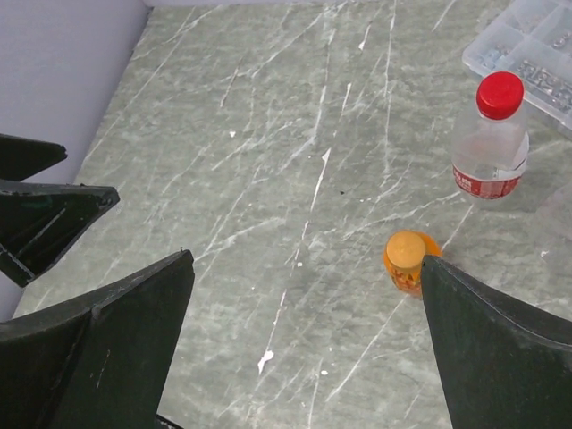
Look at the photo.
<question>Between the spot at pixel (80, 126) and the spot at pixel (243, 219), what's the distance (mm)? Format: JSON</question>
<answer>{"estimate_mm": 439}</answer>
<question>Which is closer to the camera if you compare the spot at pixel (422, 98) and the spot at pixel (562, 383)? Format: JSON</question>
<answer>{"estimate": "spot at pixel (562, 383)"}</answer>
<question>which one closer to camera, the spot at pixel (520, 255) or the spot at pixel (569, 194)? Format: JSON</question>
<answer>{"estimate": "spot at pixel (569, 194)"}</answer>
<question>What's the camera depth reading for the spot at pixel (372, 36) (mm)? Format: JSON</question>
<answer>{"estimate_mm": 604}</answer>
